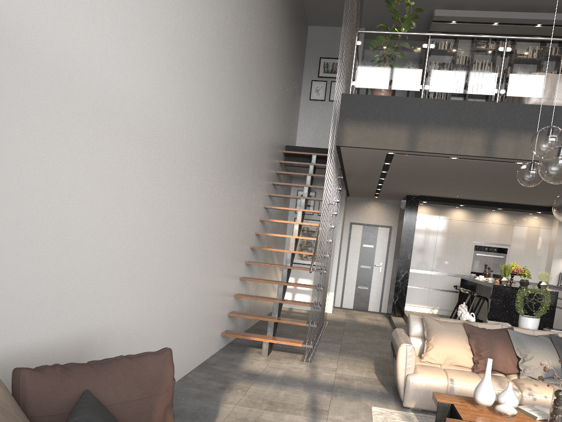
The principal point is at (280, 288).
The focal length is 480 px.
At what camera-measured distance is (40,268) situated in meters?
2.47

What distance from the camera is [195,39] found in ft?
13.5

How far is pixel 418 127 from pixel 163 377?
449 centimetres

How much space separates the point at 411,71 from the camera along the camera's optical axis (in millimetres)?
5557

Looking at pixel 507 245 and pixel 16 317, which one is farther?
pixel 507 245

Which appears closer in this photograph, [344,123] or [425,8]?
[344,123]

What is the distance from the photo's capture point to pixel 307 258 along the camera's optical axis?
1046cm

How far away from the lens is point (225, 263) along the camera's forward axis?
594 centimetres

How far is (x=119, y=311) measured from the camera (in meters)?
3.37

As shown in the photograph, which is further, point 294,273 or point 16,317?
point 294,273

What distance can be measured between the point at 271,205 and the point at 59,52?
6125 mm

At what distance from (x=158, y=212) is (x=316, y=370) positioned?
280 cm

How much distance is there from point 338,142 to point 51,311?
4.07m

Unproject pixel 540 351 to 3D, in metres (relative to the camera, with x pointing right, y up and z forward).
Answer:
(2.57, -0.62, 4.76)

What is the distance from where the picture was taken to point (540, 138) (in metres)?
3.25

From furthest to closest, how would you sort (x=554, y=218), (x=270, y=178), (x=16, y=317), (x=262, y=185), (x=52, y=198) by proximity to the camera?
(x=554, y=218), (x=270, y=178), (x=262, y=185), (x=52, y=198), (x=16, y=317)

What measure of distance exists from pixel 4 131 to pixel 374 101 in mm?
4412

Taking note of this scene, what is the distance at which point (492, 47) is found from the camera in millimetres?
5399

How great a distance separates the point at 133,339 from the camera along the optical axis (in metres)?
3.63

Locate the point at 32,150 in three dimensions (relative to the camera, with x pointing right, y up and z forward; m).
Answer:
(-1.19, 0.67, 2.30)

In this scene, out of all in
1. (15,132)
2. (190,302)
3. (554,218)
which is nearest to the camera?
(15,132)

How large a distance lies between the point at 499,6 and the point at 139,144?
320 inches

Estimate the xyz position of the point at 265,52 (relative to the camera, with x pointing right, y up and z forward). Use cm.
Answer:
(-21, 329, 668)
